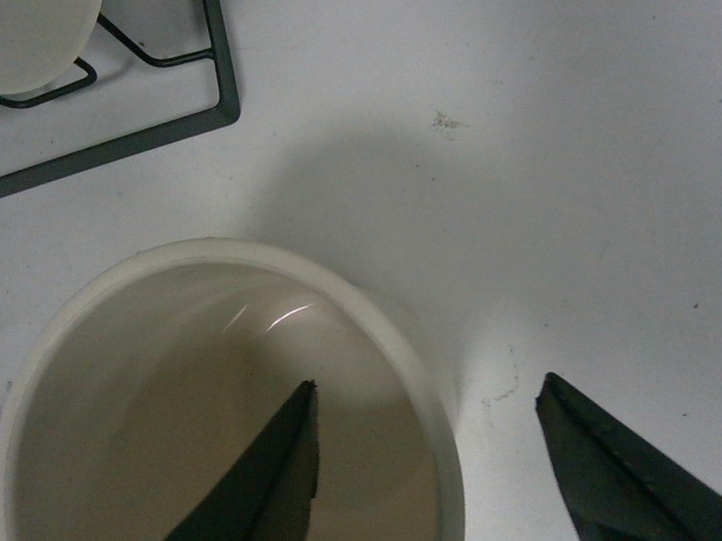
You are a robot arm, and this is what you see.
Measured from the camera, pixel [336, 174] is 188 mm away.
From pixel [336, 174] to pixel [596, 96] it is 99 mm.
The camera is separated from pixel [596, 96] by 169 mm.
Between pixel [466, 270] and pixel [655, 192], the distance is 70 mm.
